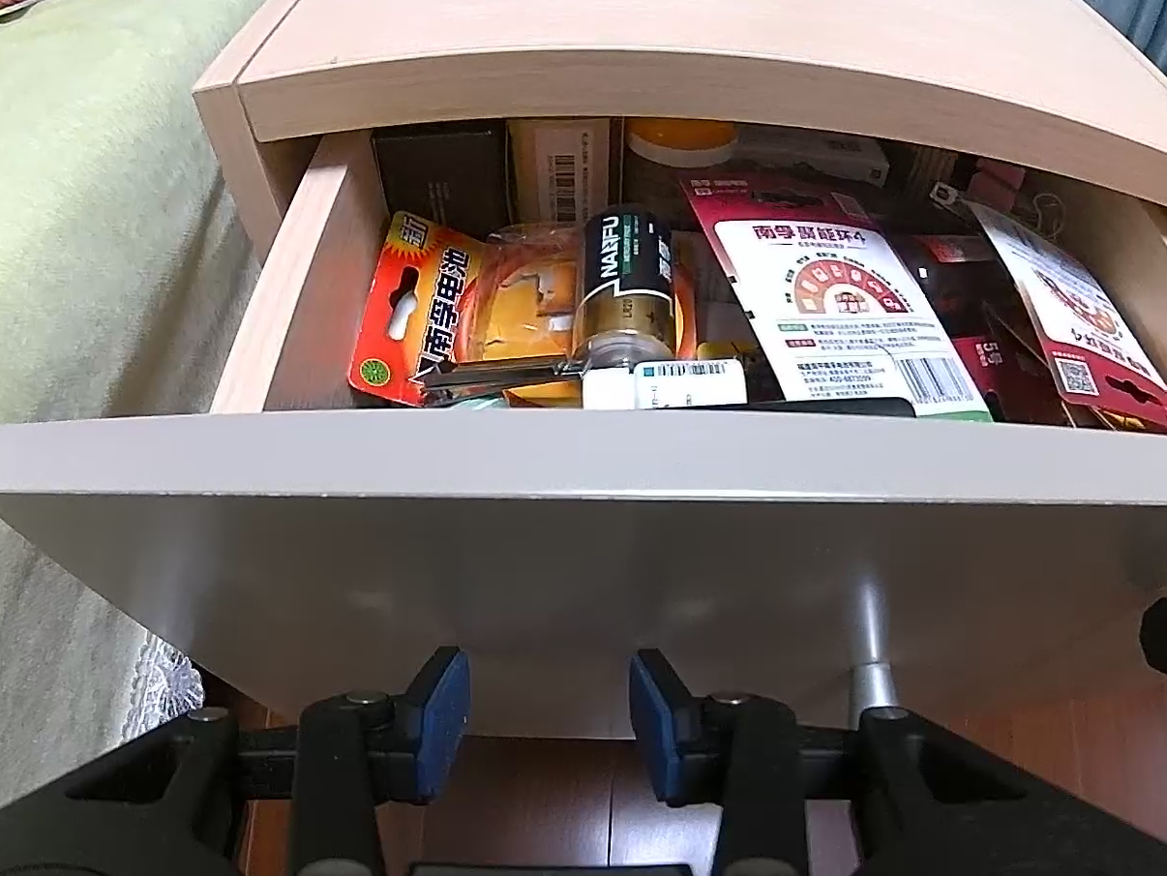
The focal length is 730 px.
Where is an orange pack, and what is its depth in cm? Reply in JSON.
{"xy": [427, 269], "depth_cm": 21.9}
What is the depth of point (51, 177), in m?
0.30
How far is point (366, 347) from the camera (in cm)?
20.2
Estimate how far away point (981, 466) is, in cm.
9.3
